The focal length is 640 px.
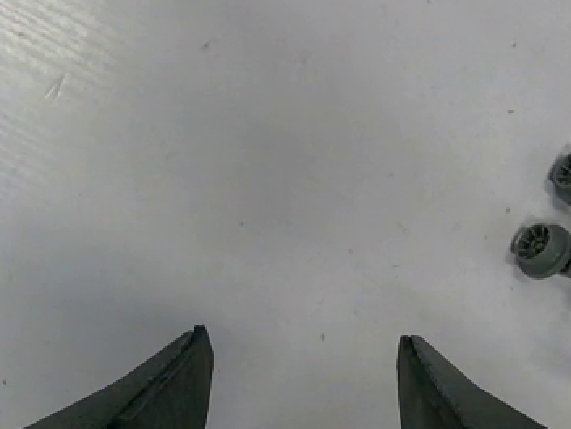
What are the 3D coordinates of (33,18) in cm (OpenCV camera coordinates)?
(-10.7, -8.3, 28.3)

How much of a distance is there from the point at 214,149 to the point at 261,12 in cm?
7.0

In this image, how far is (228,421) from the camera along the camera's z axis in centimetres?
33.5

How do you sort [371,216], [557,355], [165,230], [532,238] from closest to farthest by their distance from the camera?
[165,230] < [371,216] < [532,238] < [557,355]

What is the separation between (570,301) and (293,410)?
0.207 m

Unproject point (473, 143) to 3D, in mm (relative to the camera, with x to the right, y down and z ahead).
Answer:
(111, -42, 371)

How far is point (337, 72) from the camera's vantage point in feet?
1.101

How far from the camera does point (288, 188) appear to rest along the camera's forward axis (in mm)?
333

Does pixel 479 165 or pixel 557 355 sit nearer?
pixel 479 165

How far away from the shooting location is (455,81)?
36.2 cm

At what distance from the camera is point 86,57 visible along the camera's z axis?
0.292 metres

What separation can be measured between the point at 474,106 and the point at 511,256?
0.098 metres

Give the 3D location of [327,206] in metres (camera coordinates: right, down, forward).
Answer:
(0.023, -0.004, 0.342)

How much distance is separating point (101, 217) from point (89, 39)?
0.079 meters

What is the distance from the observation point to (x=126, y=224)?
30.5cm

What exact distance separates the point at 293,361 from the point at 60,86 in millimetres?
180

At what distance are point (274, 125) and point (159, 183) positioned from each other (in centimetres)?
6.5

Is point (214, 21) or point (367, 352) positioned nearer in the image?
point (214, 21)

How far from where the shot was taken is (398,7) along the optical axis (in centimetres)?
34.4

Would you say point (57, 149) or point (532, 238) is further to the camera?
point (532, 238)

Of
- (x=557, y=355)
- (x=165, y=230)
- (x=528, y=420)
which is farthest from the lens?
(x=557, y=355)

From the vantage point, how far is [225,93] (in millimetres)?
316

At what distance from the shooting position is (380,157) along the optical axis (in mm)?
350
